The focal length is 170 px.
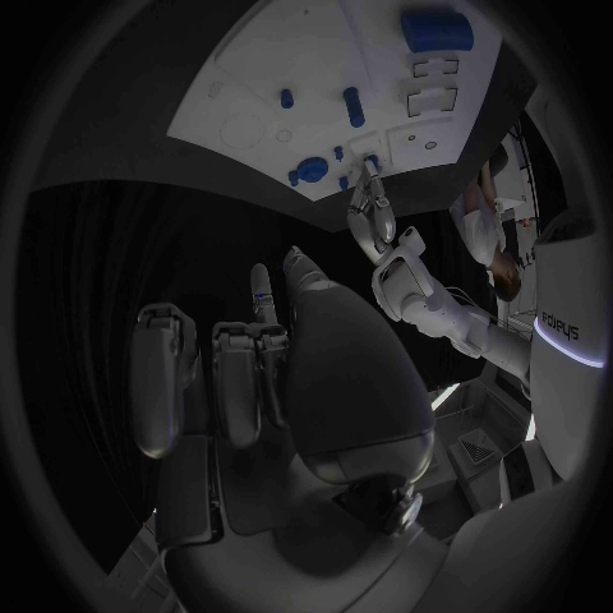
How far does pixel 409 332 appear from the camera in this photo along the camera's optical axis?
1033mm

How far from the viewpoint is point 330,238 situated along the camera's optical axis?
1.07m

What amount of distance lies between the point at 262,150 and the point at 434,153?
0.33m

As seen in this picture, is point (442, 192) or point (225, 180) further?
point (442, 192)

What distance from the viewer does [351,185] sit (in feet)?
1.27

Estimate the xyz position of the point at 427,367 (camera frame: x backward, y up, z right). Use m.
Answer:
(-1.043, -0.363, 0.930)

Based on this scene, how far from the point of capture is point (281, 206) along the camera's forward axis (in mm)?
483

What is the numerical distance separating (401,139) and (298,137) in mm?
176

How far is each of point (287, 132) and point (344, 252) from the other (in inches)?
35.93

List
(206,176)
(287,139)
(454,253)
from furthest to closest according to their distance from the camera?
1. (454,253)
2. (206,176)
3. (287,139)

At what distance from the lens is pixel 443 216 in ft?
3.14

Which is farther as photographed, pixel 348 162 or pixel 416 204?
pixel 416 204

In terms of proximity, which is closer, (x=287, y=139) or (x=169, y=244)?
(x=287, y=139)

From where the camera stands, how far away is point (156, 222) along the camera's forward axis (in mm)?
533

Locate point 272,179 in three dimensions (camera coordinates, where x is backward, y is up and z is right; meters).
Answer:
(-0.329, 0.220, -0.063)

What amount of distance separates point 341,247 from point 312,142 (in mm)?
869

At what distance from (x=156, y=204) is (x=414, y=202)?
103.4 cm

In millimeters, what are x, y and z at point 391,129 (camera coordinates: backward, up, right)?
(-196, 226, 143)

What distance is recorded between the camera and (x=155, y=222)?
0.53m

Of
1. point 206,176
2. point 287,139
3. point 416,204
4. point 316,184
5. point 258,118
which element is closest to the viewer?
point 258,118

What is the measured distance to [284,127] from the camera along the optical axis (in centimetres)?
19.2

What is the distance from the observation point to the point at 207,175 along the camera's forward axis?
0.851 feet

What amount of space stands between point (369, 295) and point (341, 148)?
3.007 ft
